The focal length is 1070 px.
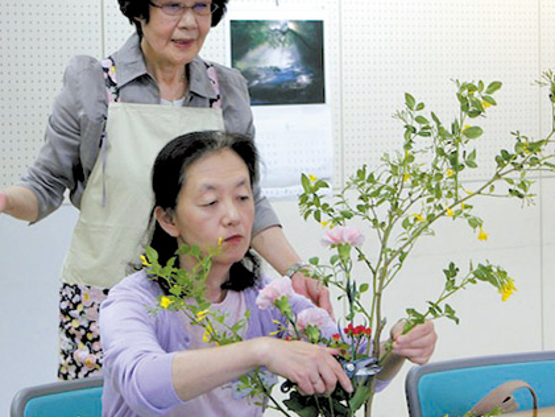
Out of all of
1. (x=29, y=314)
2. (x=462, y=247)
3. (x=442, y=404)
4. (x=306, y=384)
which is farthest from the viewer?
(x=462, y=247)

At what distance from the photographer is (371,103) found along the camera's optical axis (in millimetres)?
3974

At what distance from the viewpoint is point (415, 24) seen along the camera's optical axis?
404 cm

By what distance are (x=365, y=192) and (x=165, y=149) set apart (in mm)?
596

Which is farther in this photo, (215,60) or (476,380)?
(215,60)

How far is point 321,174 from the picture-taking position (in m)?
3.89

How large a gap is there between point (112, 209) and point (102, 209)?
0.08 ft

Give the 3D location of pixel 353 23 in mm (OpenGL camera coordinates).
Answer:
(279, 678, -3913)

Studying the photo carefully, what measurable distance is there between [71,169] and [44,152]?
0.07 m

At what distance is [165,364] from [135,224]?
3.19ft

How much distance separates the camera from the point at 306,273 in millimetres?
1336

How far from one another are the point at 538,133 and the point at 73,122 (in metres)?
2.51

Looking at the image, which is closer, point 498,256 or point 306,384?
point 306,384

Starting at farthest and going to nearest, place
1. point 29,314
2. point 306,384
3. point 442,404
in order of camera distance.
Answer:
point 29,314 > point 442,404 > point 306,384

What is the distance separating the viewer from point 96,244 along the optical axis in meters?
2.40

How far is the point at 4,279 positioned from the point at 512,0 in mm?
2235

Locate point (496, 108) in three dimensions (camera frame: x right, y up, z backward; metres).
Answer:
(0.87, 0.39, -4.26)

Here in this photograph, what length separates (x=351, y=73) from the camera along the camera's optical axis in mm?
3925

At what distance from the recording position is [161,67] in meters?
2.40

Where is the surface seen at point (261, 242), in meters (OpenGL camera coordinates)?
(-0.03, -0.07, -2.32)

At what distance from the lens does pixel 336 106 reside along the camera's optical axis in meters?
3.91

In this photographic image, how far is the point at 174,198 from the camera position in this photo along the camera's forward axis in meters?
1.77

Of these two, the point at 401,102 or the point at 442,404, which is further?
the point at 401,102
